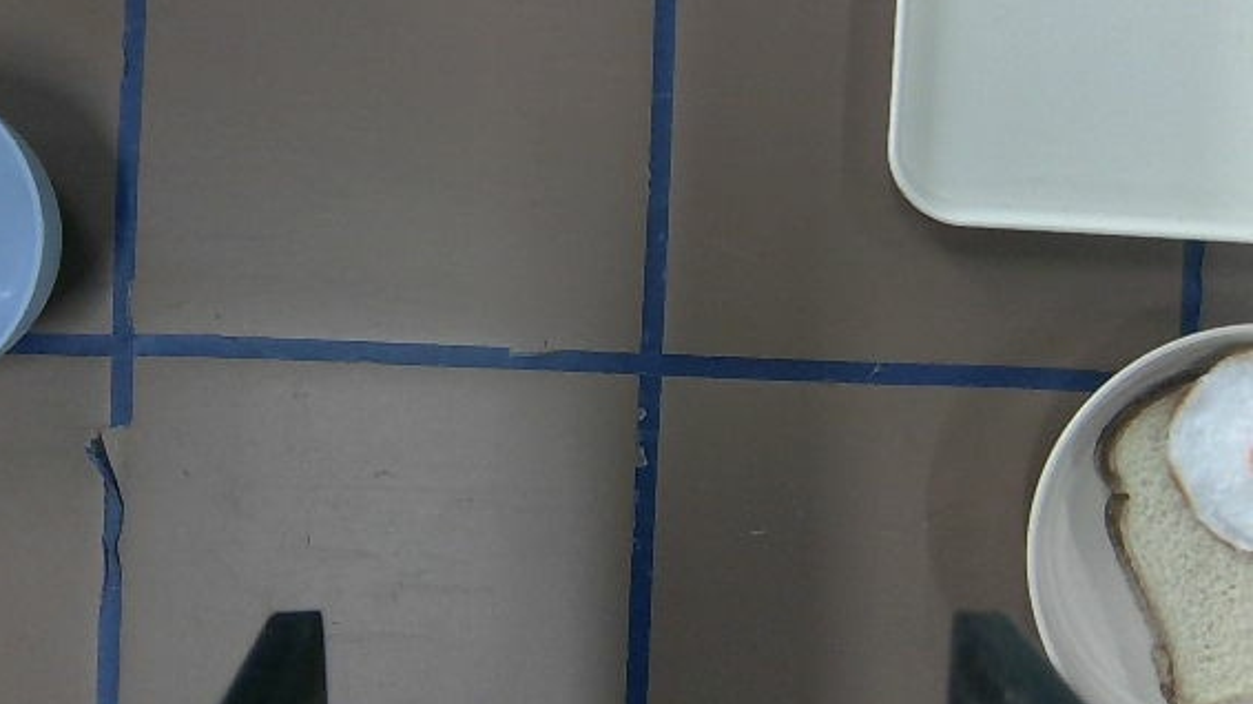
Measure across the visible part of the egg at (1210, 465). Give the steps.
Real size ≈ 6.9 cm
Endpoints: (1210, 370), (1210, 530)
Size in pixels = 530 - 370 = 160 px
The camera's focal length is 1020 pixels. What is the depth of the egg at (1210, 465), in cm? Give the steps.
Depth = focal length × real size / size in pixels = 1020 × 6.9 / 160 = 44.0 cm
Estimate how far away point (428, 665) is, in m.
0.47
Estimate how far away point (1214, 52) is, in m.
0.46
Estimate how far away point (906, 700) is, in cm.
46.3
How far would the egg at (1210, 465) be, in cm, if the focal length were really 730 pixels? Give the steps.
Depth = focal length × real size / size in pixels = 730 × 6.9 / 160 = 31.5 cm
